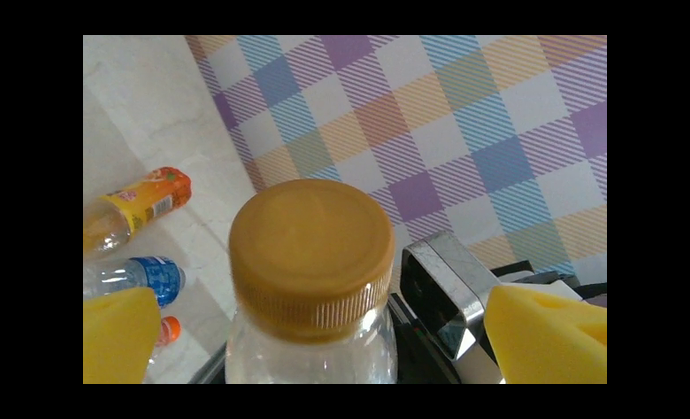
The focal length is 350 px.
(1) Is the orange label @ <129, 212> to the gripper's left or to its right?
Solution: Left.
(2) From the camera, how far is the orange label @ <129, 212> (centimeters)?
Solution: Around 39.1 centimeters.
